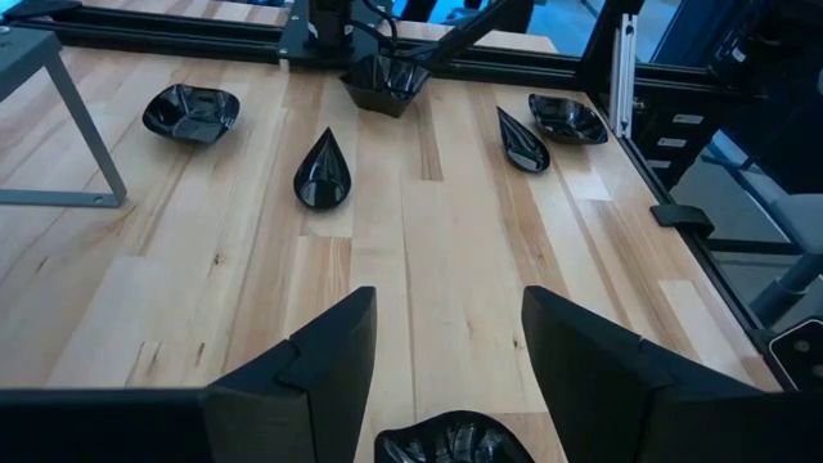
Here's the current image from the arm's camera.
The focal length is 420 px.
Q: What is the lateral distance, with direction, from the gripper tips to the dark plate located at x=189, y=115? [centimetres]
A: left by 23.6cm
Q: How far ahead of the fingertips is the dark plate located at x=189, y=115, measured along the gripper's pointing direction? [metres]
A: about 0.332m
